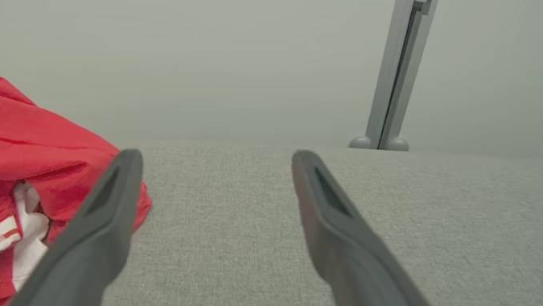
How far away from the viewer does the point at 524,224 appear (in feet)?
1.135

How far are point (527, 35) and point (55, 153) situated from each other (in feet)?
2.422

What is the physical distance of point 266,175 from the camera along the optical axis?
38.3 cm

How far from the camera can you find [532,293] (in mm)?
276

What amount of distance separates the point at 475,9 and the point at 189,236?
0.611 metres

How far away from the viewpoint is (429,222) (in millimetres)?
333

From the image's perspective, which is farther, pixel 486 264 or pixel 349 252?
pixel 486 264

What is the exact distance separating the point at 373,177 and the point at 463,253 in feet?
0.370

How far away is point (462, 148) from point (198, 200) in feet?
2.031

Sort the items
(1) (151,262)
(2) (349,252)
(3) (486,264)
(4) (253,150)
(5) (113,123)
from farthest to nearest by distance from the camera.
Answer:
(5) (113,123)
(4) (253,150)
(3) (486,264)
(1) (151,262)
(2) (349,252)

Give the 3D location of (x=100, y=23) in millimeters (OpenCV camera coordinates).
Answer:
(-291, -220, 632)

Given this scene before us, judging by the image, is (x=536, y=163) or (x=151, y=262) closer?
(x=151, y=262)

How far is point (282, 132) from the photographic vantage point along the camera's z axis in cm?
75.0

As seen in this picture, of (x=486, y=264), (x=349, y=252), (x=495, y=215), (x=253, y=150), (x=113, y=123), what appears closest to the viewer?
(x=349, y=252)

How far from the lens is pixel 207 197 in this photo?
337mm

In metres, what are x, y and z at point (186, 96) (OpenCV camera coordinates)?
(-0.157, -0.103, 0.706)

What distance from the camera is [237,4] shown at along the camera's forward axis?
631mm

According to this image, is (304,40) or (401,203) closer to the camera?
(401,203)

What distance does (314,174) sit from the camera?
9.6 centimetres

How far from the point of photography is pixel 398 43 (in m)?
0.683

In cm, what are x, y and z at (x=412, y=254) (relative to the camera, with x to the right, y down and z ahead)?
(10.0, 7.3, 29.7)

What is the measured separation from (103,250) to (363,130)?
715mm

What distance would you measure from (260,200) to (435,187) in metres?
0.169
